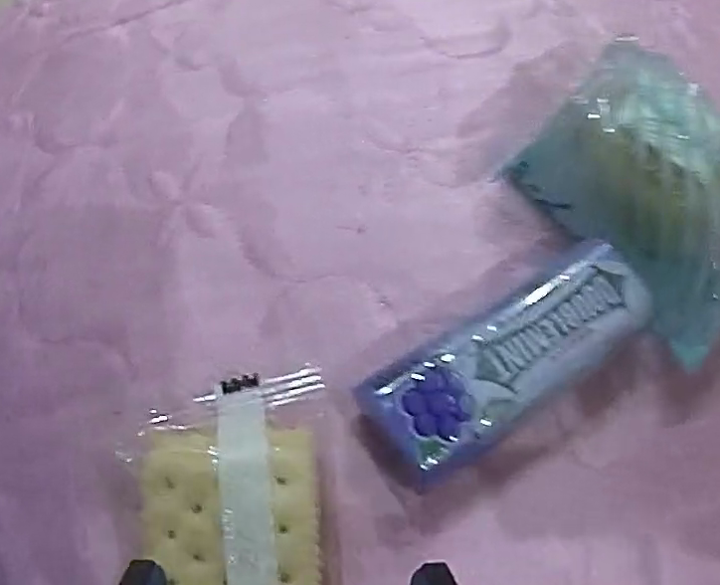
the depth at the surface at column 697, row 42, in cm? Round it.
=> Roughly 22 cm.
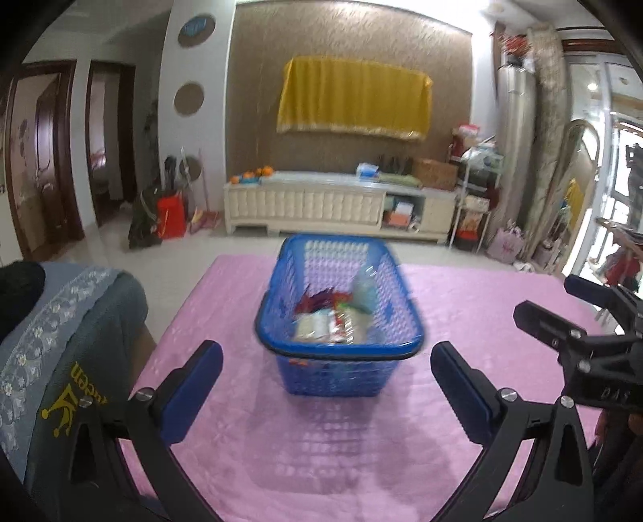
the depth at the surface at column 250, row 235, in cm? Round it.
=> Roughly 169 cm.
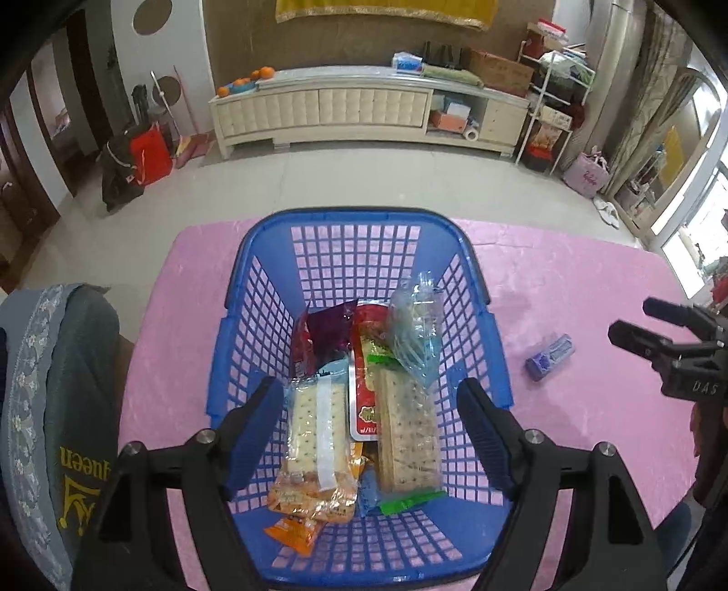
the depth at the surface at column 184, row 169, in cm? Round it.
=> Roughly 120 cm.
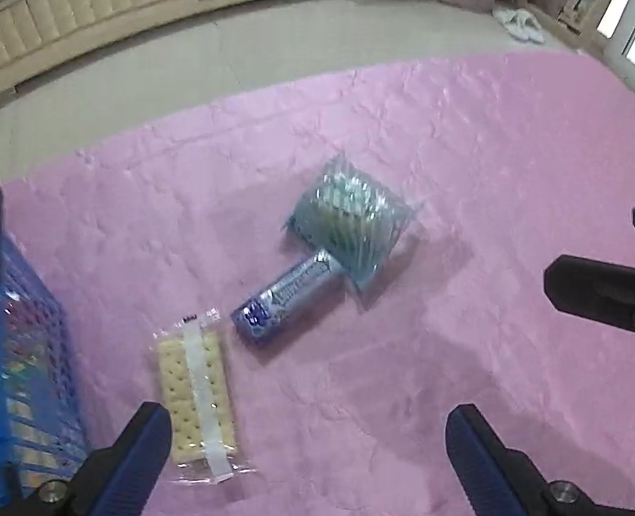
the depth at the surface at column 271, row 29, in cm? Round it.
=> Roughly 122 cm.
